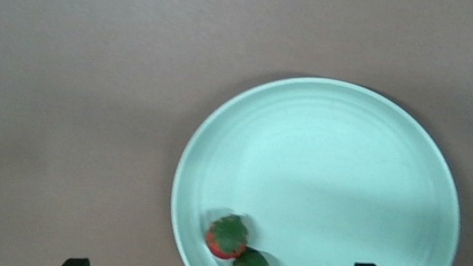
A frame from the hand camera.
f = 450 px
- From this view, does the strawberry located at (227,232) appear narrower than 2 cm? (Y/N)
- N
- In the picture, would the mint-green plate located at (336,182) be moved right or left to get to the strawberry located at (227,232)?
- left
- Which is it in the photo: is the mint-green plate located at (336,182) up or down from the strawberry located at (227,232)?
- up
